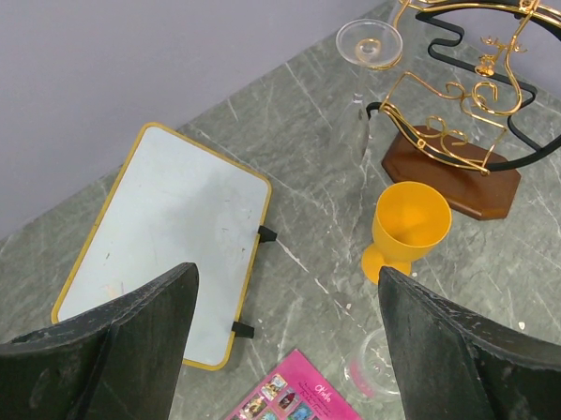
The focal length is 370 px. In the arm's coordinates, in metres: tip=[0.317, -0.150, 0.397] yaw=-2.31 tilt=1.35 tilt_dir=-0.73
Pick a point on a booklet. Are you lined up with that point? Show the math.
Booklet: pixel (295, 412)
Where the gripper would land if lowered vertically: (303, 374)
Offset right in the image ~ -0.011 m
Offset up in the image ~ -0.045 m
Image right, in the arm's axes = (cos(yaw), sin(yaw)) = (cos(-2.31), sin(-2.31)) = (-0.674, -0.739)
Image up, in the arm's axes = (-sin(yaw), cos(yaw)) = (0.739, -0.674)
Move = offset right * image right + offset up * image up = -0.011 * (-0.674, -0.739) + (-0.045) * (0.739, -0.674) = (-0.026, 0.038) m
Goal = tip + move = (0.317, -0.150) + (-0.026, 0.038) = (0.291, -0.112) m
Distance to move = sqrt((-0.026)**2 + 0.038**2) = 0.046 m
Lined up (within 0.02 m)? 0.046 >= 0.02, so no
